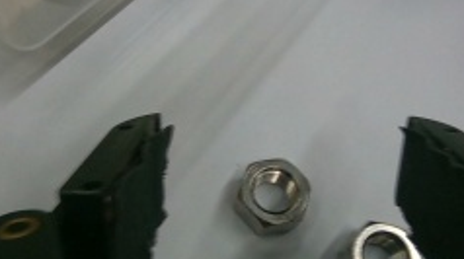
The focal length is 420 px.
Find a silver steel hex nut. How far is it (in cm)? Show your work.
Position in the image: (273, 172)
Edges: (236, 197), (309, 197)
Apparent span = 309 − 236 = 73 px
Real span ≈ 2.2 cm
Distance from the camera = focal length × real span / apparent span = 420 × 2.2 / 73 = 12.7 cm
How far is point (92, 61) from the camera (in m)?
0.157
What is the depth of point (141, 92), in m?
0.153
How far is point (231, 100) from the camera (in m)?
0.156
